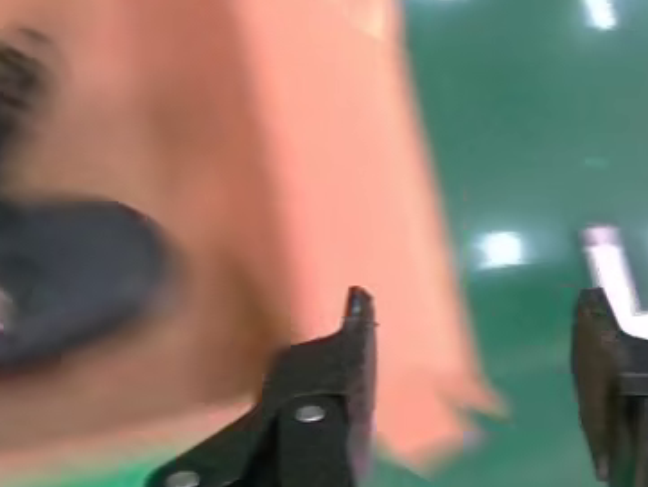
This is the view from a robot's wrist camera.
Q1. Can you tell how far pixel <629, 376> is from the camera, in centimetres?
A1. Roughly 11.6 cm

Q2. What distance separates pixel <182, 72> from pixel <629, 376>, in centimetres?
A2. Roughly 32.3 cm

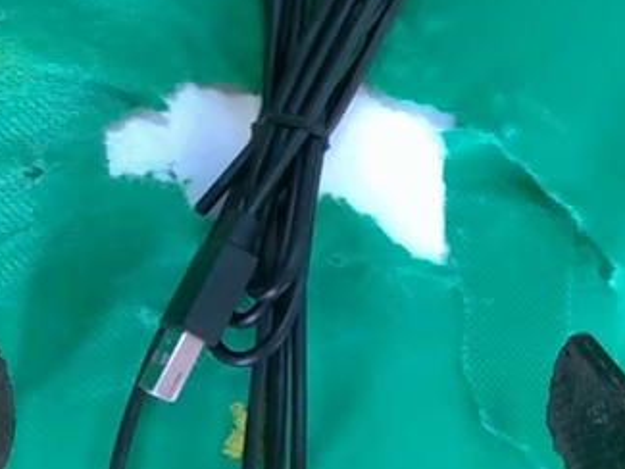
Q3. Can you tell how far pixel <99, 318> is from the camera, in centimetres?
A3. Roughly 16.9 cm

Q4. What distance separates pixel <537, 148> from pixel <135, 148>, in centimetres?
A4. Roughly 9.4 cm

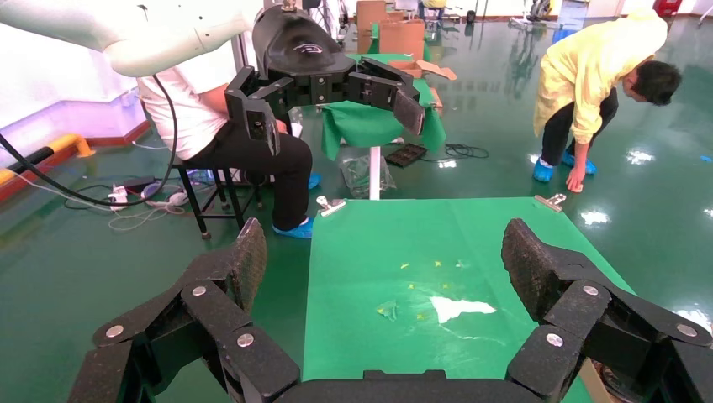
Q5. Can you tell how far pixel <486, 330> is from the camera, in centimetres?
A5. Roughly 61.8 cm

Q6. What distance separates pixel <486, 330> from pixel <484, 328>, in centimetres?
A6. Roughly 0.5 cm

